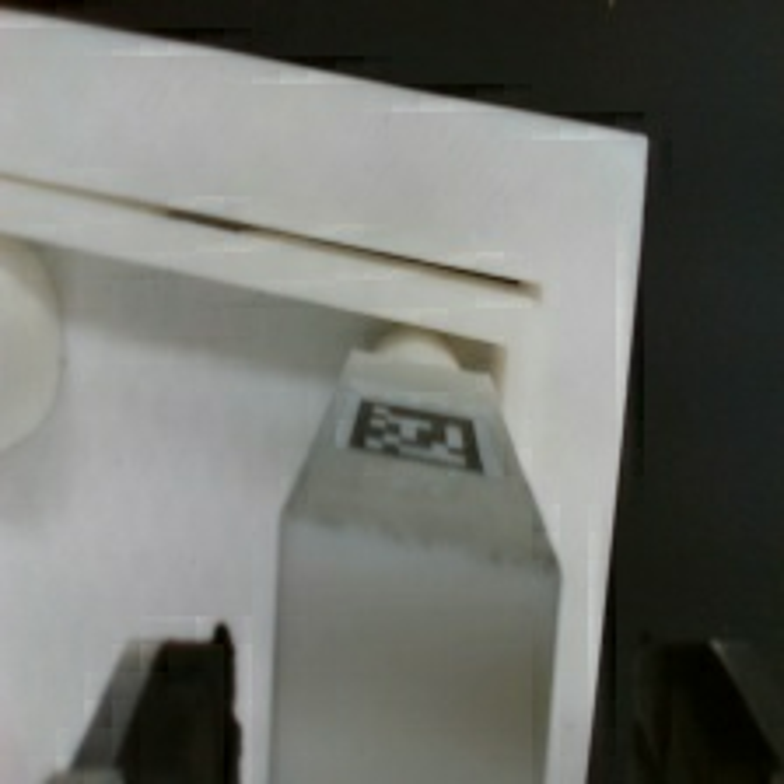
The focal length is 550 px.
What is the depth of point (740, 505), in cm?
15.3
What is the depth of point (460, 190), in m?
0.120
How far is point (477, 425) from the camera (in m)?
0.093
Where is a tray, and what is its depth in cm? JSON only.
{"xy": [211, 421], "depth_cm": 15.3}
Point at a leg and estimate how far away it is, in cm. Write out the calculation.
Pixel: (414, 579)
Edge pixels: (282, 560), (559, 571)
Apparent span = sqrt((559 - 282)^2 + (571 - 560)^2) = 277 px
True span ≈ 3.1 cm
Depth = focal length * true span / apparent span = 550 * 3.1 / 277 = 6.2 cm
